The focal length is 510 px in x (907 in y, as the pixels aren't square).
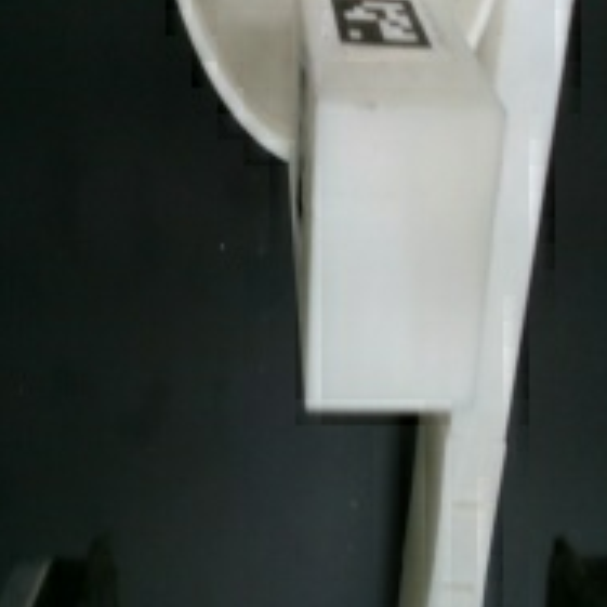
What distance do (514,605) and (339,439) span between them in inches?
3.78

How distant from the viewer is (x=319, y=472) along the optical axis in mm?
212

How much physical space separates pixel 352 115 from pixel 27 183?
0.136 m

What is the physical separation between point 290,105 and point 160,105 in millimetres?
48

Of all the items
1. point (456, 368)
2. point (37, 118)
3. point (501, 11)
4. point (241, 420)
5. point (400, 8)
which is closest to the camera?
point (456, 368)

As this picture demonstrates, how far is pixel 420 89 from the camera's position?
9.8 centimetres

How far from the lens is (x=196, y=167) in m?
0.183

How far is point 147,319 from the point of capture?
193 mm

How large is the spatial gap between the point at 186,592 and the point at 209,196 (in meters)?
0.098

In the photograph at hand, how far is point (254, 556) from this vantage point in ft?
0.715

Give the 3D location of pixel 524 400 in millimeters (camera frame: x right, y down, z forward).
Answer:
(91, 23, 213)

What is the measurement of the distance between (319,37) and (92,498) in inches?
5.89

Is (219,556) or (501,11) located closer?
(501,11)

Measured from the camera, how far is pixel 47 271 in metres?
0.186

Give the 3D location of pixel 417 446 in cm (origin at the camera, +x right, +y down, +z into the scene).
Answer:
(4.7, 3.3, 21.2)

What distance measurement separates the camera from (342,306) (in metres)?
0.100

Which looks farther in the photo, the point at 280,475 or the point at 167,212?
the point at 280,475

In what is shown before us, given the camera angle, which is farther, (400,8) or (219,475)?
(219,475)

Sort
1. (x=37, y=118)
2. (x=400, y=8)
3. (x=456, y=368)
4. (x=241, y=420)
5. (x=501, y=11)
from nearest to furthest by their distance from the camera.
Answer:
(x=456, y=368), (x=400, y=8), (x=501, y=11), (x=37, y=118), (x=241, y=420)

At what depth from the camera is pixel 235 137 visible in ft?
0.597

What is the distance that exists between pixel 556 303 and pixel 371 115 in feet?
0.470

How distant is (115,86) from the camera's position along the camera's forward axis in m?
0.175

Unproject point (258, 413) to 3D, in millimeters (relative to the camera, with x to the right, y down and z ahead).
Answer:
(-18, 25, 205)
